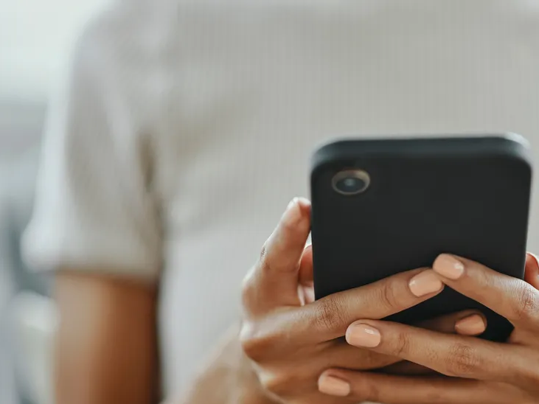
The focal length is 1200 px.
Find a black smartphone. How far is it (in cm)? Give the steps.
Position in the image: (419, 212)
Edges: (312, 218), (528, 207)
Size in pixels = sqrt((528 - 312)**2 + (218 - 207)**2) = 216 px
Actual size ~ 7.7 cm
Depth = focal length * actual size / size in pixels = 1200 * 7.7 / 216 = 42.8 cm
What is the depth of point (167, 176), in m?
0.574
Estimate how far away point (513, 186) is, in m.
0.423
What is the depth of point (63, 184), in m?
0.569
